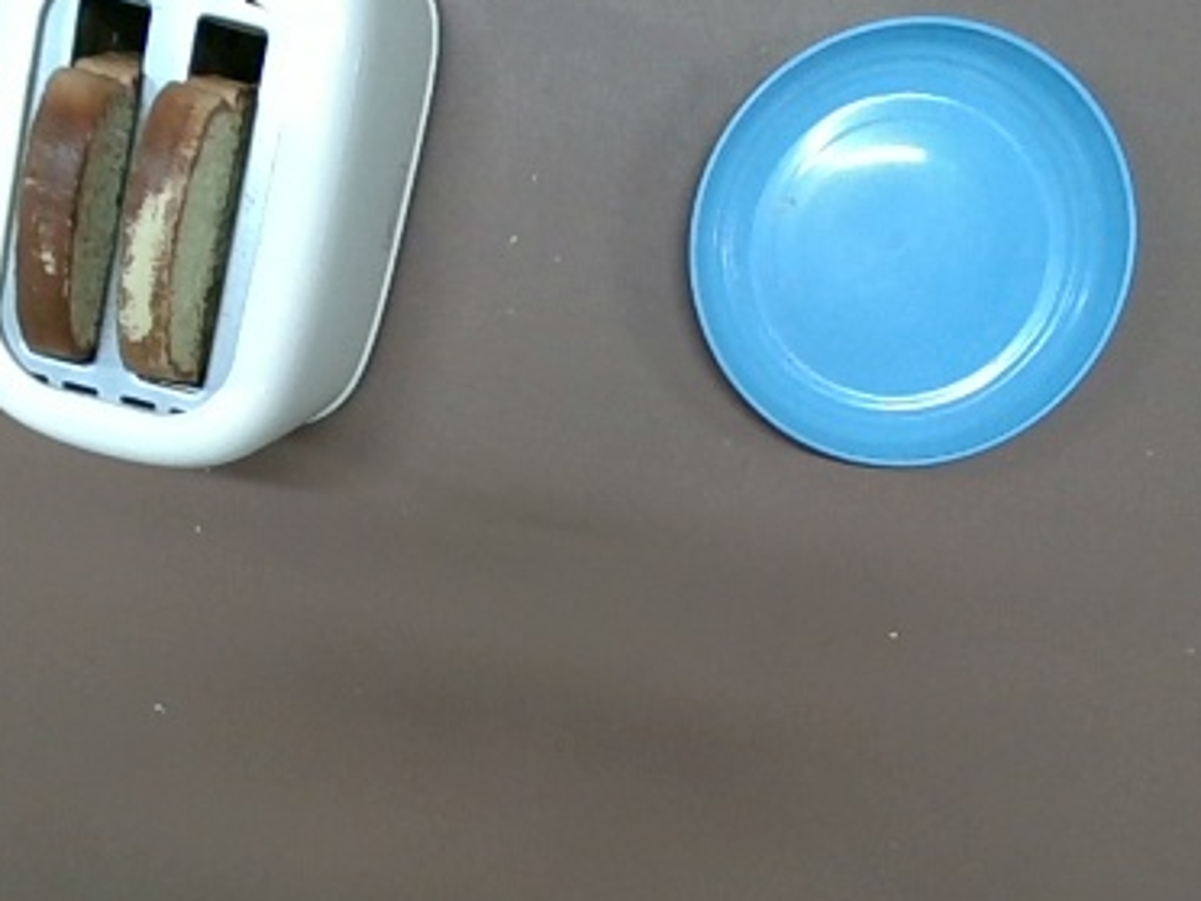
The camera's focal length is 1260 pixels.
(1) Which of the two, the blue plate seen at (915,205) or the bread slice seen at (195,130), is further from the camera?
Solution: Of the blue plate seen at (915,205) and the bread slice seen at (195,130), the camera is farther from the blue plate.
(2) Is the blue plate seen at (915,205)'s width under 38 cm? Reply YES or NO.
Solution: YES
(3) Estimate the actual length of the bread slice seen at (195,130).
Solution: Lengthwise, the bread slice seen at (195,130) comes in at around 10.3 cm.
